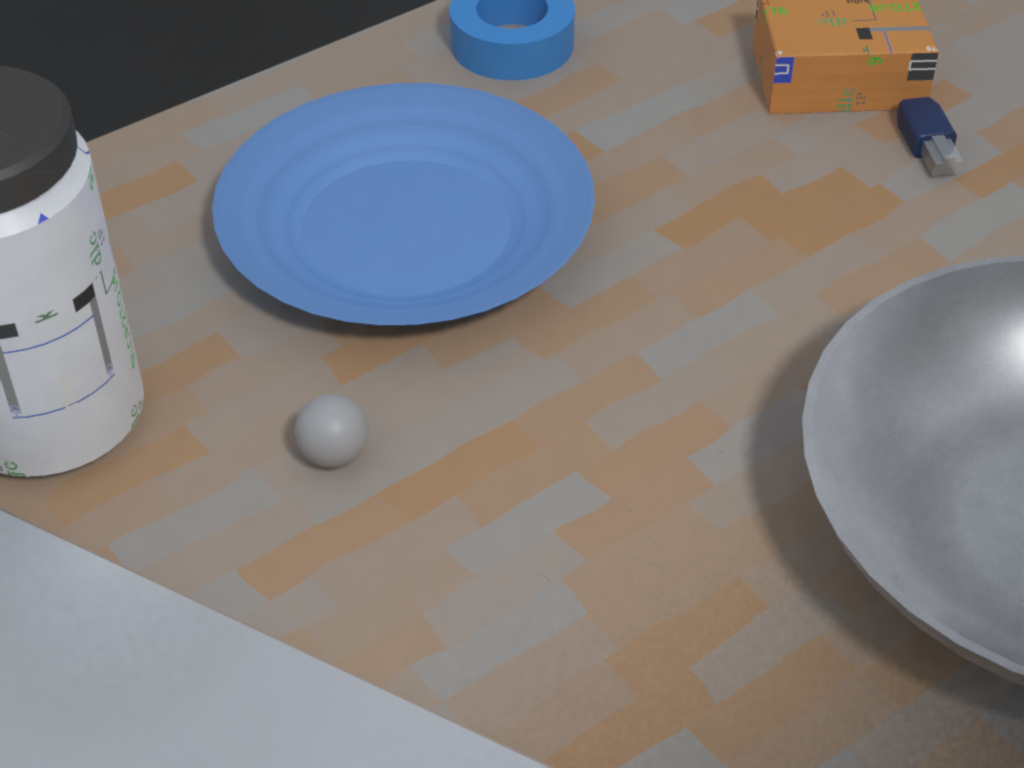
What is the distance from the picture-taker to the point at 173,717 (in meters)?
0.495

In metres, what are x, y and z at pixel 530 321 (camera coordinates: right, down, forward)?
(0.007, -0.023, 0.631)

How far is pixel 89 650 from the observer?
512mm

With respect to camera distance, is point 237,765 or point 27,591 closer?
point 237,765

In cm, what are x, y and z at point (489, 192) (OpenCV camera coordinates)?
(-0.9, -7.7, 67.8)

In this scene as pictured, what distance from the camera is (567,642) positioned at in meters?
0.528

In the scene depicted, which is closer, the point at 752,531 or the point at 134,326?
the point at 752,531

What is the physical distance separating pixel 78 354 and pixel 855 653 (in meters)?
0.264

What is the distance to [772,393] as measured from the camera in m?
0.604

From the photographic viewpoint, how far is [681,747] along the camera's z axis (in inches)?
19.71

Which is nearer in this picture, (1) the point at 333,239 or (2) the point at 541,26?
(1) the point at 333,239

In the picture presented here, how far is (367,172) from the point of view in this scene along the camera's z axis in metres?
0.688

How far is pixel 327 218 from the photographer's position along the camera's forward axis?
0.667 meters

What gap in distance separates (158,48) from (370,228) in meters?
1.469

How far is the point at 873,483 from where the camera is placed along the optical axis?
55.6cm

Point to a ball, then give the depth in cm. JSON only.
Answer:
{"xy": [331, 430], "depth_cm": 56.2}

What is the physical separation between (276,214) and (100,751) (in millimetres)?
247

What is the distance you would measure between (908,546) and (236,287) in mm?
269
